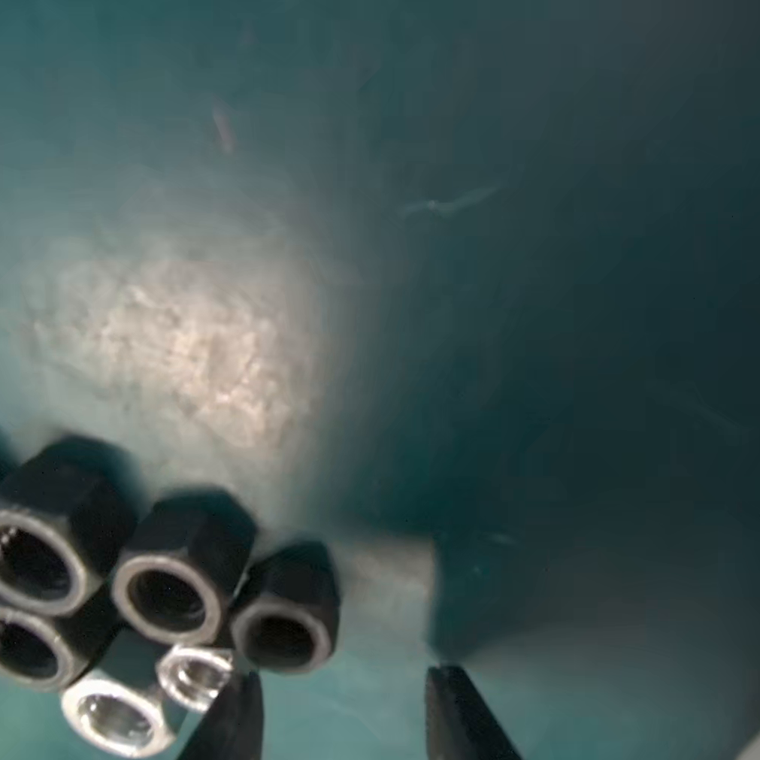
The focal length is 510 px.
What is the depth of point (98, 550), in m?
0.09
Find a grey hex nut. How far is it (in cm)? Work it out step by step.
Location: (185, 554)
Edge pixels: (153, 640), (201, 509)
Span in pixels = sqrt((201 - 153)^2 + (640 - 509)^2) = 140 px
True span: about 2.4 cm
Depth = focal length * true span / span in pixels = 510 * 2.4 / 140 = 8.7 cm
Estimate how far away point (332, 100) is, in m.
0.06
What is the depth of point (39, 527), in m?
0.08
